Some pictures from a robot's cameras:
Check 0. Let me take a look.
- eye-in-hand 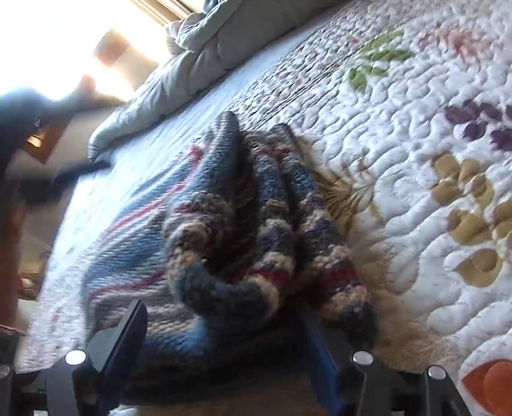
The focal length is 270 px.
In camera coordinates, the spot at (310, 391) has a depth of 13 centimeters.
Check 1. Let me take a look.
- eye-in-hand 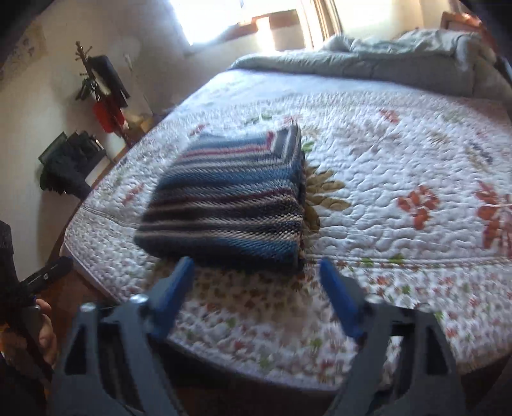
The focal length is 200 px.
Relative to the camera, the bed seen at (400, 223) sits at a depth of 21 centimeters.
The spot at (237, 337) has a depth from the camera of 19 centimeters.
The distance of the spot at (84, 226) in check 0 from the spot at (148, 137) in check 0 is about 39 centimeters.
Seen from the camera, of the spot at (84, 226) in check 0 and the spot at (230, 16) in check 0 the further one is the spot at (84, 226) in check 0.
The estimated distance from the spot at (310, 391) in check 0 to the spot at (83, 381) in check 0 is 12 centimeters.
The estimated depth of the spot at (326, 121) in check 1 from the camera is 44 centimeters.
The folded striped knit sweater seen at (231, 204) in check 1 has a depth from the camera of 24 centimeters.
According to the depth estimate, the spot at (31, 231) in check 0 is 214 centimeters from the camera.
